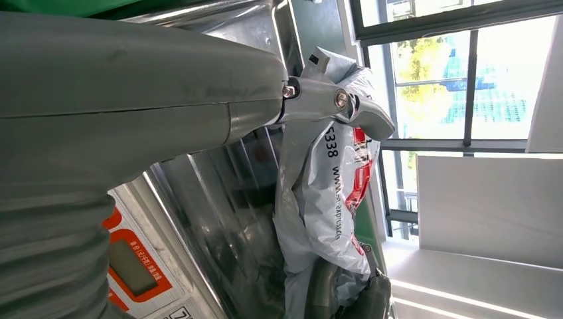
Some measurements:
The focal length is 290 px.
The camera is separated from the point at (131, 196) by 18 cm.
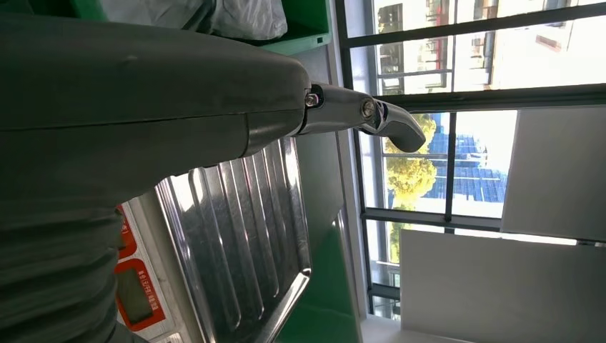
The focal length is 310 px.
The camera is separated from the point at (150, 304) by 25 cm.
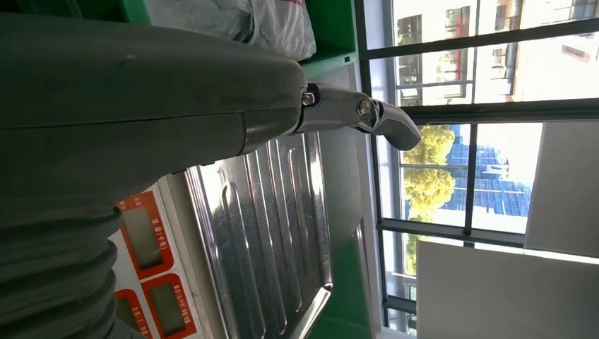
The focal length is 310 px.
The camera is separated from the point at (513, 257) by 278 cm.
